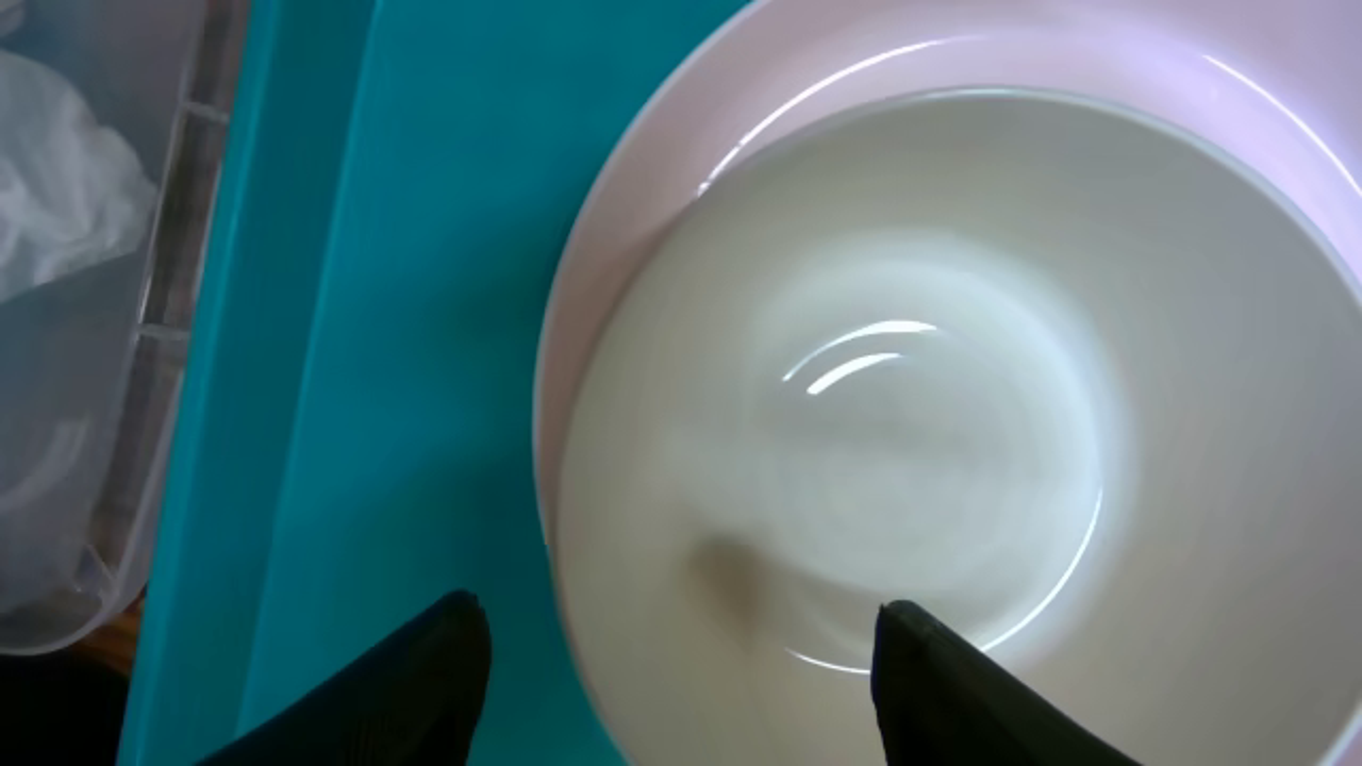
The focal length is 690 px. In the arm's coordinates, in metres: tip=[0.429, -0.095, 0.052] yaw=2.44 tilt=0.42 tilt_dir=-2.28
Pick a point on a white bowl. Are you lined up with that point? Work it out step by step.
White bowl: at (971, 384)
Spot straight below the gripper: (677, 543)
Error right in the picture: about 0.061 m
Error up in the picture: about 0.033 m
Picture right, in the arm's axes = (cos(yaw), sin(yaw)) = (cos(2.44), sin(2.44)) = (-0.764, 0.645)
Picture up, in the arm's axes = (-sin(yaw), cos(yaw)) = (-0.645, -0.764)
Move = error right * picture right + error up * picture up = 0.061 * (-0.764, 0.645) + 0.033 * (-0.645, -0.764) = (-0.068, 0.014) m
New position = tip + move = (0.429, -0.095) + (-0.068, 0.014) = (0.361, -0.081) m
Length of the move = sqrt((-0.068)^2 + 0.014^2) = 0.069 m
Lined up (within 0.02 m)? 0.069 >= 0.02, so no
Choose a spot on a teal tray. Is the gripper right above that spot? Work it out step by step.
Teal tray: at (433, 113)
Spot straight below the gripper: (677, 543)
Error right in the picture: about -0.052 m
Error up in the picture: about 0.090 m
Picture right, in the arm's axes = (cos(yaw), sin(yaw)) = (cos(2.44), sin(2.44)) = (-0.764, 0.645)
Picture up, in the arm's axes = (-sin(yaw), cos(yaw)) = (-0.645, -0.764)
Move = error right * picture right + error up * picture up = -0.052 * (-0.764, 0.645) + 0.090 * (-0.645, -0.764) = (-0.018, -0.102) m
New position = tip + move = (0.429, -0.095) + (-0.018, -0.102) = (0.411, -0.197) m
Length of the move = sqrt((-0.018)^2 + (-0.102)^2) = 0.104 m
Lined up (within 0.02 m)? 0.104 >= 0.02, so no
